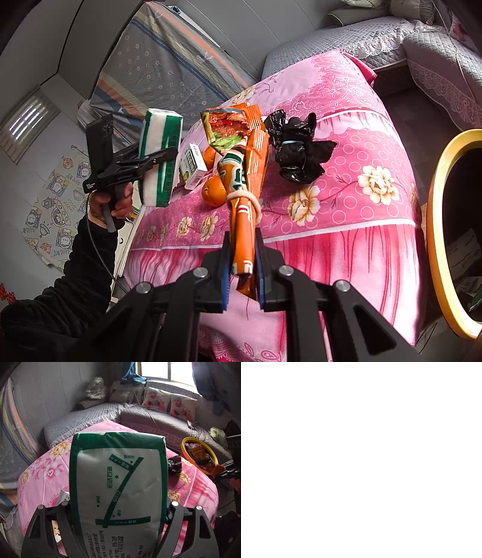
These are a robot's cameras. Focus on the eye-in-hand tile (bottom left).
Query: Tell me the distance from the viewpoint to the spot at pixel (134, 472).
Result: 6.4 cm, roughly.
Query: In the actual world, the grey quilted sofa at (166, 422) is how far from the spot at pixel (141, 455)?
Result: ~94.5 cm
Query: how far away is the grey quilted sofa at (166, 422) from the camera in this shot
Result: It's roughly 80.8 cm from the lens.
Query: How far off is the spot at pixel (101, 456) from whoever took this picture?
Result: The depth is 6.6 cm.
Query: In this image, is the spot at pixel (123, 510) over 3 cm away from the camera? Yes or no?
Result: Yes.
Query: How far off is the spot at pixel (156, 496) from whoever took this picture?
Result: Its depth is about 6.1 cm.
